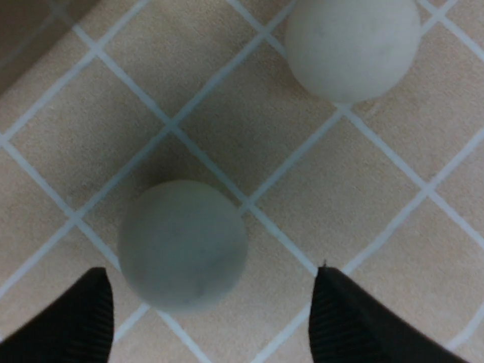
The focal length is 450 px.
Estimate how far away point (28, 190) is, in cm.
16.1
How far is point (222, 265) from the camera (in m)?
0.122
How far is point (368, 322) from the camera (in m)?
0.087
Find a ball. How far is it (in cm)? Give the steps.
Position in the image: (183, 236)
Endpoints: (137, 294), (227, 199)
Span in pixels = sqrt((227 - 137)^2 + (294 - 199)^2) = 131 px
Actual span ≈ 3.7 cm
Depth = focal length * actual span / span in pixels = 450 * 3.7 / 131 = 12.7 cm
